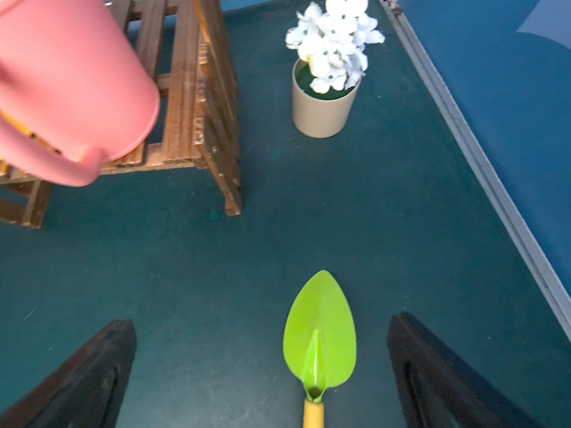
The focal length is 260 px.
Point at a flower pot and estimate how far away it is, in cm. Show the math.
Pixel: (320, 116)
Edge pixels: (292, 93), (348, 114)
Apparent size = sqrt((348 - 292)**2 + (114 - 93)**2) = 60 px
Real size ~ 7.7 cm
Distance from the camera = focal length * real size / apparent size = 260 * 7.7 / 60 = 33.4 cm
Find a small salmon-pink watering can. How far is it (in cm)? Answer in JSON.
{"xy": [23, 38], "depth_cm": 12.8}
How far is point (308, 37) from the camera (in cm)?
26.2
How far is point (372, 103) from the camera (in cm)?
39.6
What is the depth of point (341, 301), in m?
0.290
